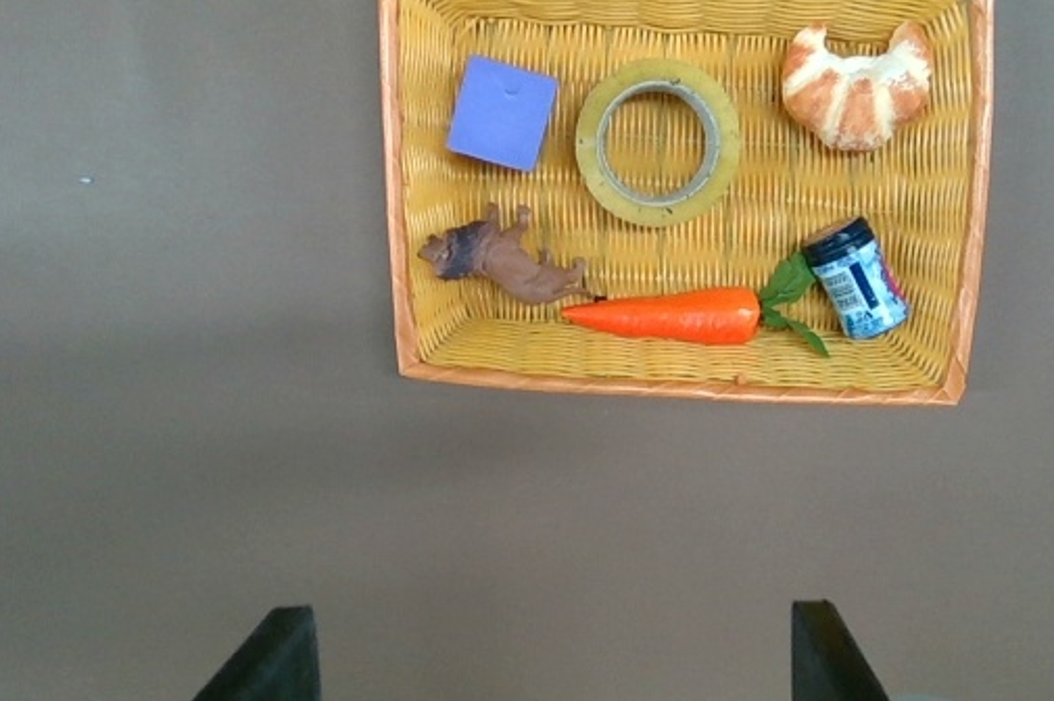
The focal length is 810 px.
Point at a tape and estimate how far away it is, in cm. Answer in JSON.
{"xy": [673, 78], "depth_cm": 53.4}
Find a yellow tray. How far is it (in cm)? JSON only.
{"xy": [570, 15], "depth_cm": 55.9}
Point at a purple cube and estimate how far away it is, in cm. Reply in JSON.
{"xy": [501, 119], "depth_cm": 52.5}
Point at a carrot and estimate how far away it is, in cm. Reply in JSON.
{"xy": [714, 313], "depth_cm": 57.9}
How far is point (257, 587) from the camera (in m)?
0.65
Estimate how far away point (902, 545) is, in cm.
63.4
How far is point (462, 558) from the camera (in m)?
0.64
